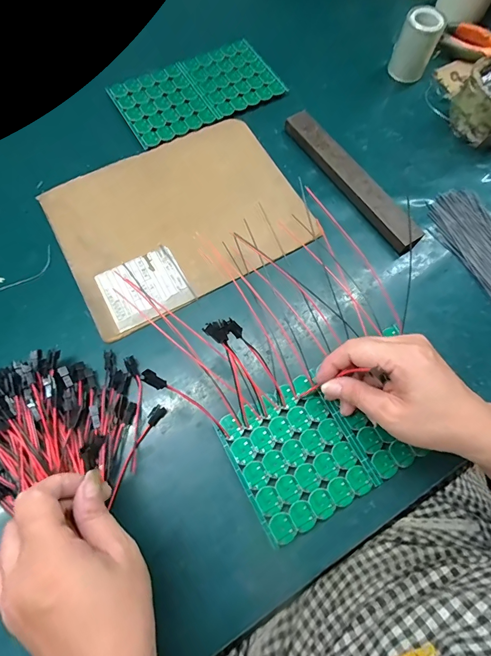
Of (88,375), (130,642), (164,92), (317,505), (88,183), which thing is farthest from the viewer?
(164,92)

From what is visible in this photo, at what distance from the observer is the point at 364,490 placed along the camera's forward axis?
11.76 inches

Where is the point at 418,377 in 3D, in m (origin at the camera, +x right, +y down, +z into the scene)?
(0.119, 0.034, 0.248)

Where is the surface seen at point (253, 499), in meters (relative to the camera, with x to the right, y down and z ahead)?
(0.007, 0.139, 0.292)

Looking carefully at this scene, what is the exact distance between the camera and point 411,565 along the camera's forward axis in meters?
0.323

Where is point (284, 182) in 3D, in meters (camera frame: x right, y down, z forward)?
(0.045, -0.170, 0.422)

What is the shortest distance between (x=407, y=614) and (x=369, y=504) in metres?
0.080

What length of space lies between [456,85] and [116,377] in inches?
22.44

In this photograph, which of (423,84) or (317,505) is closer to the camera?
(317,505)

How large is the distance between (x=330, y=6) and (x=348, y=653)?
0.789 meters

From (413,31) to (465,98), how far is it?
0.110 m

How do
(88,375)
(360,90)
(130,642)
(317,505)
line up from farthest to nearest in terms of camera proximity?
(360,90) → (88,375) → (317,505) → (130,642)

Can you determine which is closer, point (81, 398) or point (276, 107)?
point (81, 398)

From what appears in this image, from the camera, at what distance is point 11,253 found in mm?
379

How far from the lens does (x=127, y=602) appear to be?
0.678ft

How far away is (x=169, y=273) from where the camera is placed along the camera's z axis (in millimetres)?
372

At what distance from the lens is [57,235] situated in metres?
0.384

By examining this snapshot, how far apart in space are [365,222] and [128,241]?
263mm

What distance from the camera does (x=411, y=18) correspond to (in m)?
0.449

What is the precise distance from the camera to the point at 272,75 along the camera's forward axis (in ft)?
1.569

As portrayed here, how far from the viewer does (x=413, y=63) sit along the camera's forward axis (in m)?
0.476

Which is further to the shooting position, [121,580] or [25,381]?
[25,381]

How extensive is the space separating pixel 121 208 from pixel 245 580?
37.5 cm
